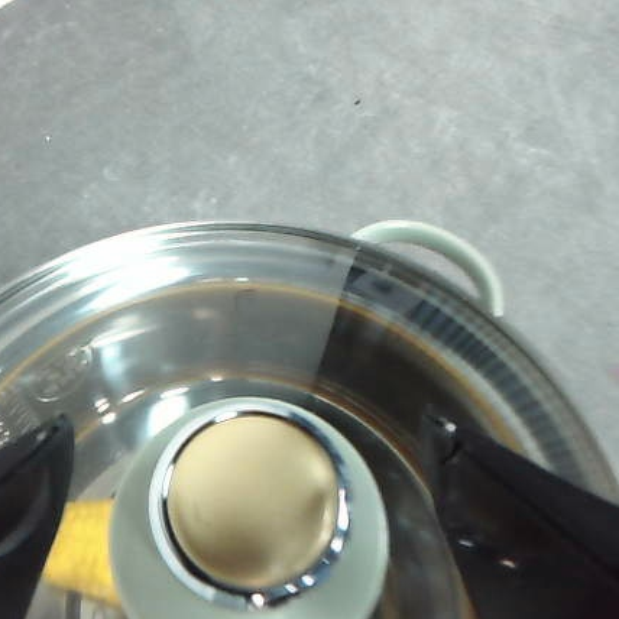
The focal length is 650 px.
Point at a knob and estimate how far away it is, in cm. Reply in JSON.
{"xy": [252, 493], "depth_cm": 14.9}
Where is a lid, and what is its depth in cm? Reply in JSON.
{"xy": [208, 301], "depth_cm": 26.1}
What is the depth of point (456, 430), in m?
0.12
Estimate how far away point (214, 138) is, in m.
0.47
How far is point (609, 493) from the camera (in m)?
0.21
